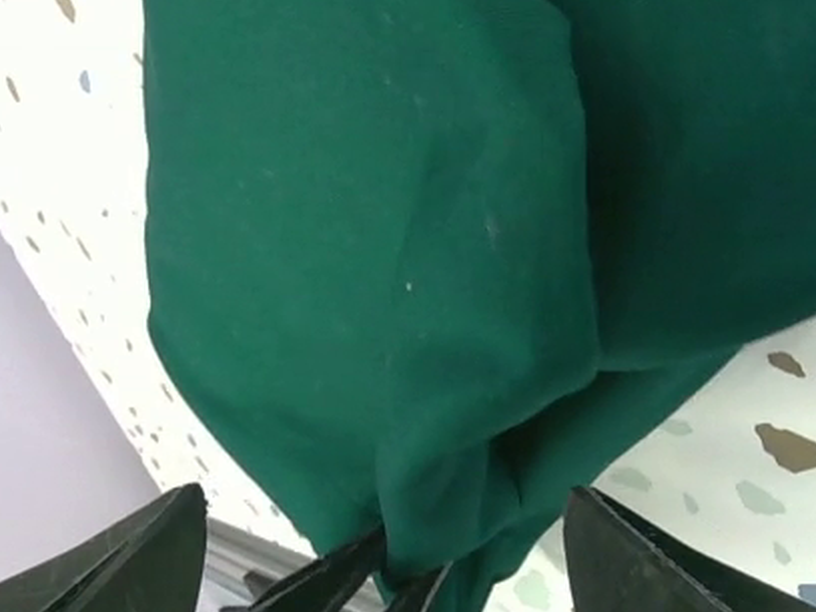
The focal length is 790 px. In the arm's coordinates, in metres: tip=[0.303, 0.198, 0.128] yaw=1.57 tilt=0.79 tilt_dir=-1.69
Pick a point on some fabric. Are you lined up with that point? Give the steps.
Fabric: pixel (542, 161)
Spot straight below the gripper: (466, 433)
Offset right in the image ≈ 0.001 m
Offset up in the image ≈ 0.056 m
Image right, in the arm's axes = (cos(yaw), sin(yaw)) = (cos(1.57), sin(1.57)) = (0.001, 1.000)
Image up, in the arm's axes = (-sin(yaw), cos(yaw)) = (-1.000, 0.001)
Move = offset right × image right + offset up × image up = 0.001 × (0.001, 1.000) + 0.056 × (-1.000, 0.001) = (-0.056, 0.001) m
Goal = tip + move = (0.303, 0.198) + (-0.056, 0.001) = (0.247, 0.199) m
Distance to move = √((-0.056)² + 0.001²) = 0.056 m
Lined up (within 0.02 m)? 0.056 ≥ 0.02, so no
